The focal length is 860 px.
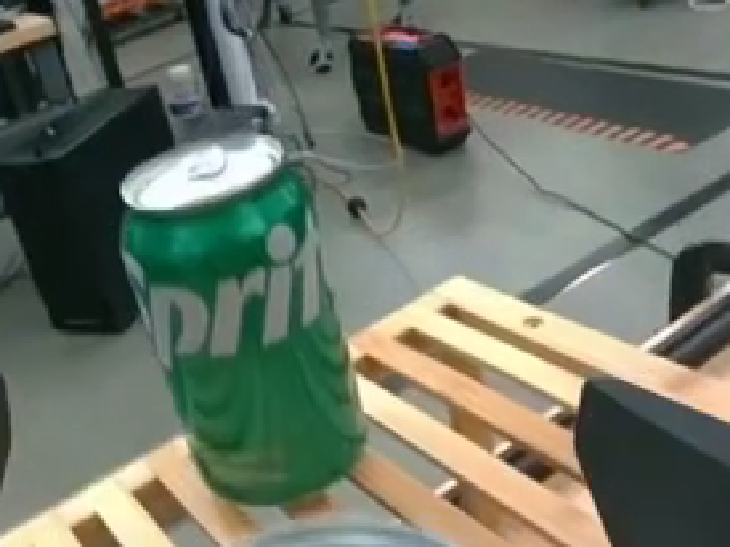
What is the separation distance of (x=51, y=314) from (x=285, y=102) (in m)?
1.782

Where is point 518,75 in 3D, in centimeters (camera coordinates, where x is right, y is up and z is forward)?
(61.4, 81.8, 369.3)

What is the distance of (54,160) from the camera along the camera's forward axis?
7.092 feet

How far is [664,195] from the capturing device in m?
2.638

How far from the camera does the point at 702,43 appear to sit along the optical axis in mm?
3632

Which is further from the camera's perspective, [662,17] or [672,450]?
[662,17]

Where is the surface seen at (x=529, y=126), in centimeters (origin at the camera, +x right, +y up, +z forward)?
(57.3, 53.2, 323.4)

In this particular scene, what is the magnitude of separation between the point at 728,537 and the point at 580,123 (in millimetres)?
3222

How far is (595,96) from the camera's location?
10.972 ft

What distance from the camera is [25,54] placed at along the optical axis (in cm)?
269.0

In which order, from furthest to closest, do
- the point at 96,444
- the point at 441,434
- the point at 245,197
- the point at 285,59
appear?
the point at 285,59
the point at 96,444
the point at 441,434
the point at 245,197

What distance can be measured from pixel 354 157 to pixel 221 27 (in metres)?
0.793

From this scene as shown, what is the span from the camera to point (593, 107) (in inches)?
128.94

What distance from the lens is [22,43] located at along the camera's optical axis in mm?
2512

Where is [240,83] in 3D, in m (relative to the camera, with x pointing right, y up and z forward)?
(-0.529, 0.796, 3.562)

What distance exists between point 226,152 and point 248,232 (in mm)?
38

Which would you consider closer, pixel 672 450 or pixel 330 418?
pixel 672 450

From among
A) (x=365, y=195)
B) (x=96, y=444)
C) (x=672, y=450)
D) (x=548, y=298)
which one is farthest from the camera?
(x=365, y=195)

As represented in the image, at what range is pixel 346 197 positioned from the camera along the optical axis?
9.716 feet

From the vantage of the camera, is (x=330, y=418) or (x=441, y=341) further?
(x=441, y=341)

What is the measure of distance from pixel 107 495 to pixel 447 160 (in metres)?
2.847

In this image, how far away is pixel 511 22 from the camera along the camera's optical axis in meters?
4.368

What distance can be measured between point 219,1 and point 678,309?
300.9 centimetres
